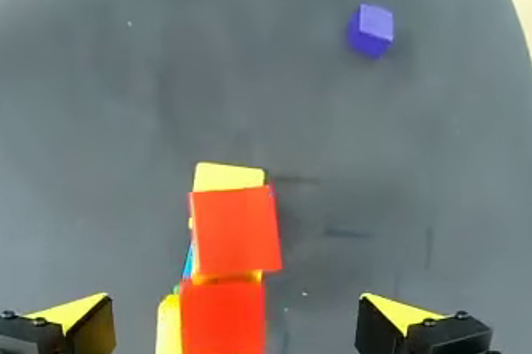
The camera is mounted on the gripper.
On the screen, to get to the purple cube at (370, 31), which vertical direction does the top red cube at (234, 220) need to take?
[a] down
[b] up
[b] up
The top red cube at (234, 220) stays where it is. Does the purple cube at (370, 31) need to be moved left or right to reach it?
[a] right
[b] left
[b] left
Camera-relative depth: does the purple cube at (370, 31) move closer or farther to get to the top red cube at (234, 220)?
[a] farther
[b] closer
[b] closer
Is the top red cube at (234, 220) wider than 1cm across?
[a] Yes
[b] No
[a] Yes
